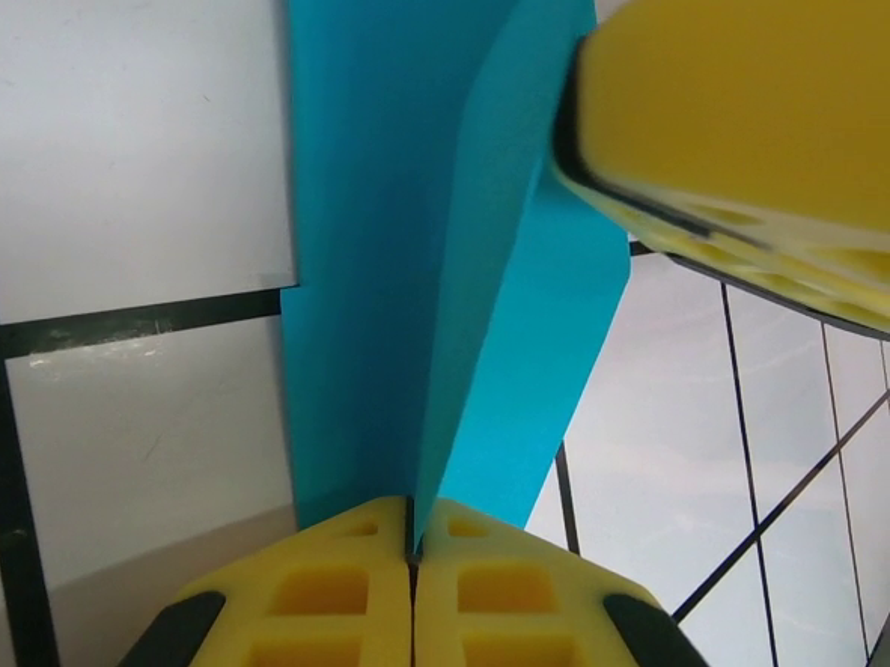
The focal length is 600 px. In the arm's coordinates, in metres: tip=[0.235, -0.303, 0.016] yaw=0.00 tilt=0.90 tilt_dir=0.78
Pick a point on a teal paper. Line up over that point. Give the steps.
Teal paper: at (410, 73)
Where the gripper would land: (383, 519)
Error right in the image ≈ 0.002 m
Error up in the image ≈ 0.078 m
Image right, in the arm's axes = (cos(yaw), sin(yaw)) = (cos(0.00), sin(0.00)) = (1.000, 0.000)
Image up, in the arm's axes = (-sin(yaw), cos(yaw)) = (0.000, 1.000)
Move = error right · image right + error up · image up = 0.002 · (1.000, 0.000) + 0.078 · (0.000, 1.000) = (0.002, 0.078) m
Goal = tip + move = (0.235, -0.303) + (0.002, 0.078) = (0.237, -0.225) m
Length of the move = √(0.002² + 0.078²) = 0.078 m
Already lined up (within 0.02 m)? 0.078 ≥ 0.02, so no
